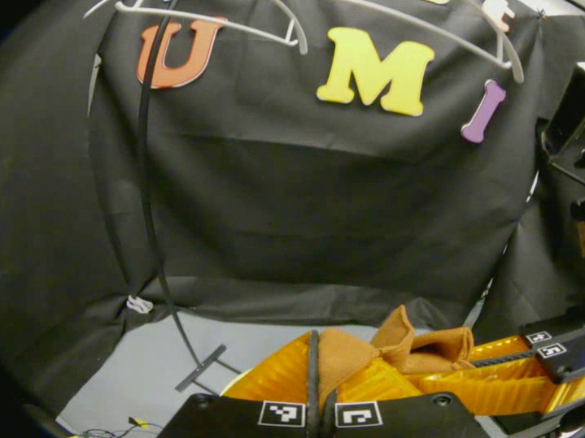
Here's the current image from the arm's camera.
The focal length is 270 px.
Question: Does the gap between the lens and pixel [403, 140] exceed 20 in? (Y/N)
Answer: Y

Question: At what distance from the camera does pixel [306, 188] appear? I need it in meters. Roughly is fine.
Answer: approx. 0.77 m

